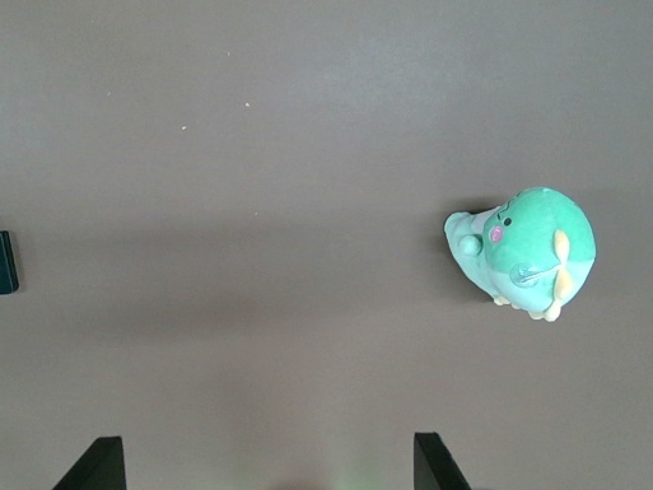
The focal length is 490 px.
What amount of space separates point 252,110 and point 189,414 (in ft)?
1.41

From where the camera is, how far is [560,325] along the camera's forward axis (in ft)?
2.23

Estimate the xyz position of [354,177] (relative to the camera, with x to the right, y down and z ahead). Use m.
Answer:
(0.035, -0.084, 0.626)

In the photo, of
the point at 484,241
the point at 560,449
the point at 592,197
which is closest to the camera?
the point at 484,241

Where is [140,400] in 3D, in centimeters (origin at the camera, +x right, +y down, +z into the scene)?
(-26.5, 22.1, 68.0)

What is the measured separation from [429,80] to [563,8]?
171 millimetres

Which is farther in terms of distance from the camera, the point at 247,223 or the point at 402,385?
the point at 402,385

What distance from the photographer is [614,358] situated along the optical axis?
0.69m

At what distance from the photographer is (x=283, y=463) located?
2.329 feet

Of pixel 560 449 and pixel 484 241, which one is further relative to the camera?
pixel 560 449

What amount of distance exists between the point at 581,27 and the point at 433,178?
24.0 centimetres

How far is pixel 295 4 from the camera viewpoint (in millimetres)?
581

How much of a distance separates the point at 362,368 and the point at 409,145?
0.30 m

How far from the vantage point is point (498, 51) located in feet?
1.97

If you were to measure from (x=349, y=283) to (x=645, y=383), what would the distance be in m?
0.45

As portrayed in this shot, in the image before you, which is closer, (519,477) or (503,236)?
(503,236)

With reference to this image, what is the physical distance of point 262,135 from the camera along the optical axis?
0.61 metres

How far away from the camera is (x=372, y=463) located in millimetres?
715

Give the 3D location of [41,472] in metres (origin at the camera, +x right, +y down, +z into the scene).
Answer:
(-0.427, 0.342, 0.699)

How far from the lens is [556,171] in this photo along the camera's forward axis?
2.080 feet

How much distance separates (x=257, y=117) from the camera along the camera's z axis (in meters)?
0.61

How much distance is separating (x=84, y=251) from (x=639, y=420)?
2.656 feet

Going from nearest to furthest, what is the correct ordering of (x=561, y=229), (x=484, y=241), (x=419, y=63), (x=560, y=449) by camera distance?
(x=561, y=229), (x=484, y=241), (x=419, y=63), (x=560, y=449)
